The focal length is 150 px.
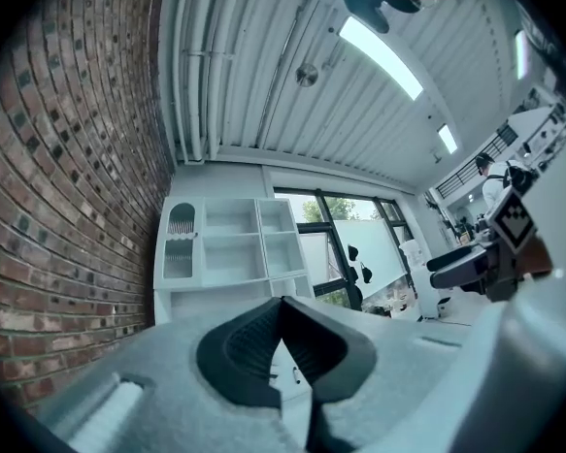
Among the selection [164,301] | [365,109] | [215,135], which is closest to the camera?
[164,301]

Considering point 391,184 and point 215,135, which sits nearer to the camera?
point 215,135

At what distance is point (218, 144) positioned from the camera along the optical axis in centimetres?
151.1

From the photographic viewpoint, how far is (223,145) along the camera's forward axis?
1612mm

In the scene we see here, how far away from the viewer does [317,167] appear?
207.3cm

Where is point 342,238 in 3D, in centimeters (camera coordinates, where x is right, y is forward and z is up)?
(91.6, 216.8, -18.1)

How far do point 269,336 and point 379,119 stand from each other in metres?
2.64

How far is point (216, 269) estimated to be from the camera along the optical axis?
1.03 meters

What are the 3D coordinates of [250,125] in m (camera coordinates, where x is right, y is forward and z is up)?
(-0.374, 1.496, 1.190)

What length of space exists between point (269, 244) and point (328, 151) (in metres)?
1.75

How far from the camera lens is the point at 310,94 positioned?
4.134ft

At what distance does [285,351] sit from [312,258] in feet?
4.43

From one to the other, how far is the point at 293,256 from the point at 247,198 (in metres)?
0.60

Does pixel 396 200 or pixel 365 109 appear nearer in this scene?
pixel 365 109

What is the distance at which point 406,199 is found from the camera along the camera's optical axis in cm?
322.6

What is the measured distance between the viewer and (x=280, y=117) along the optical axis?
147.9 centimetres

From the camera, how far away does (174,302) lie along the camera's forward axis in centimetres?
85.9

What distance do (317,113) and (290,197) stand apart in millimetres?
1225

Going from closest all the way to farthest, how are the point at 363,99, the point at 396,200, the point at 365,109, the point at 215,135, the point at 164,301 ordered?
the point at 164,301
the point at 215,135
the point at 363,99
the point at 365,109
the point at 396,200

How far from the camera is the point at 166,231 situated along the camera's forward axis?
789 millimetres

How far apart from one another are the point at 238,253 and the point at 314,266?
3.714ft

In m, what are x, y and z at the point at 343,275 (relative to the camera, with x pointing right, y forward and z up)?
(0.808, 1.832, -0.653)

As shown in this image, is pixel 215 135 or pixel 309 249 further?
pixel 309 249
